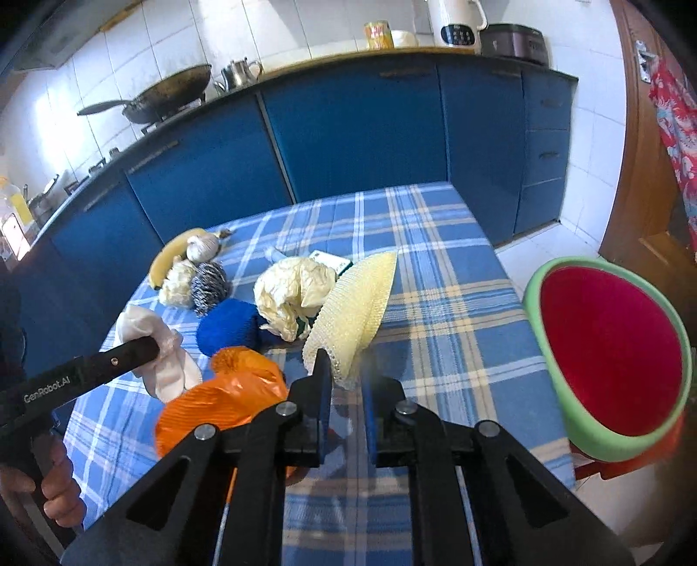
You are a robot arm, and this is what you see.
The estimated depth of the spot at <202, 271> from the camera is 274 millimeters.
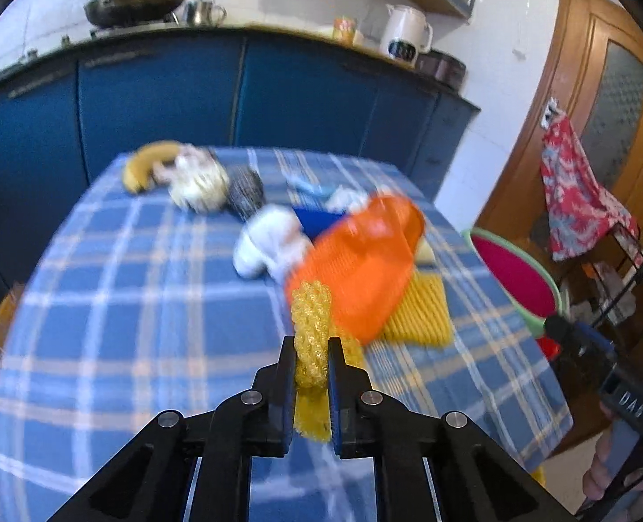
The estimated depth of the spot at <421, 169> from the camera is 1238 millimeters.
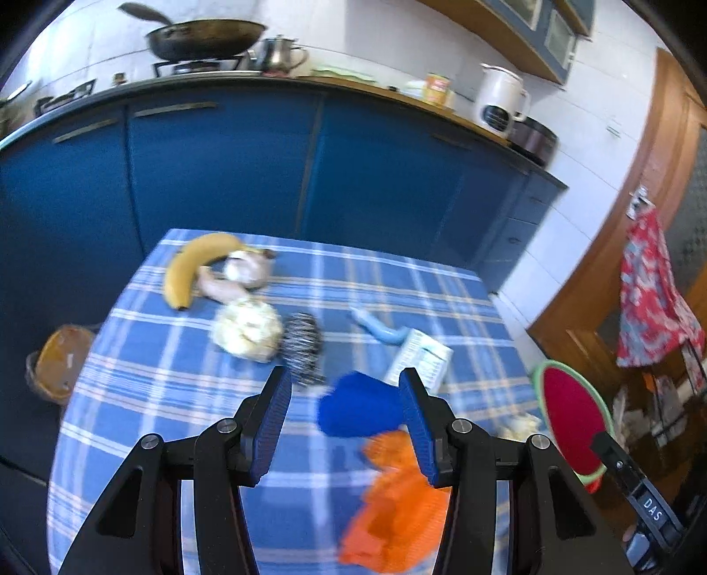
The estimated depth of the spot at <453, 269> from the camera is 471 millimeters.
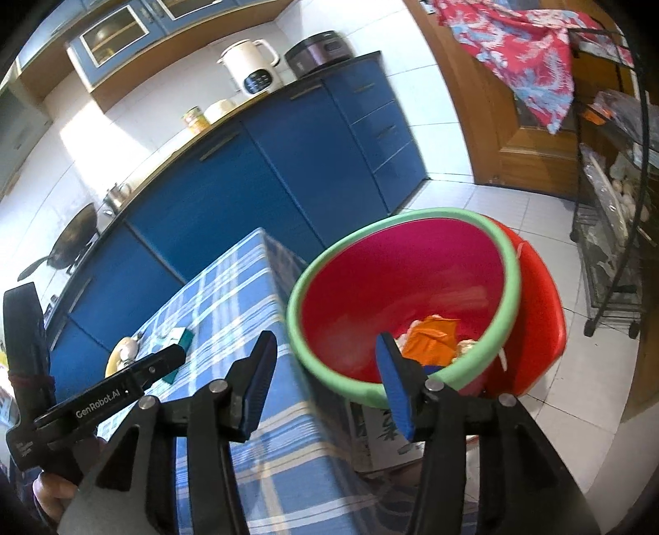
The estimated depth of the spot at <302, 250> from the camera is 954 millimeters.
